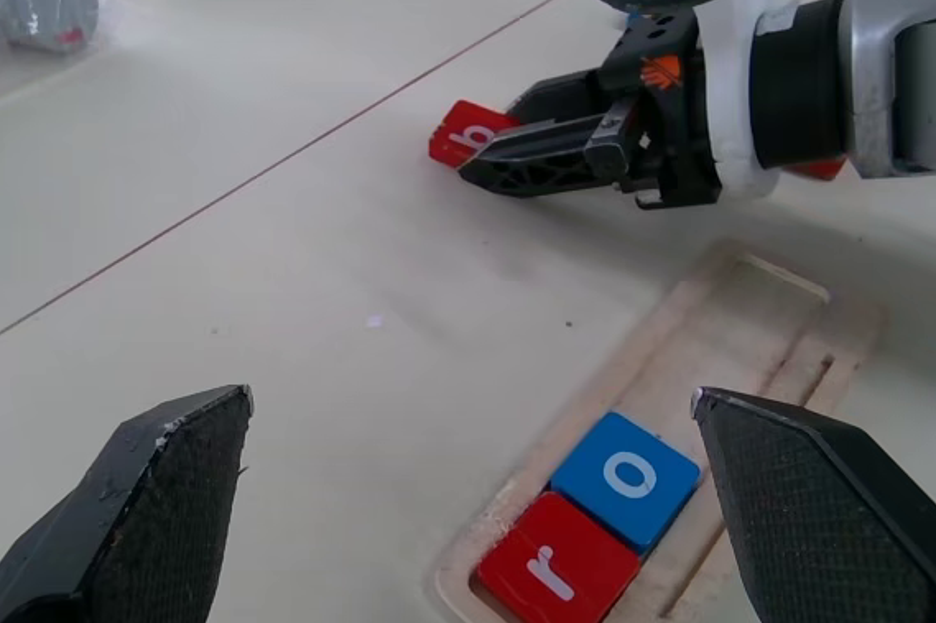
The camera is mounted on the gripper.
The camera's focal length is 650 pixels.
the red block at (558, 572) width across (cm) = 3.1
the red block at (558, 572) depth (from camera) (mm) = 166
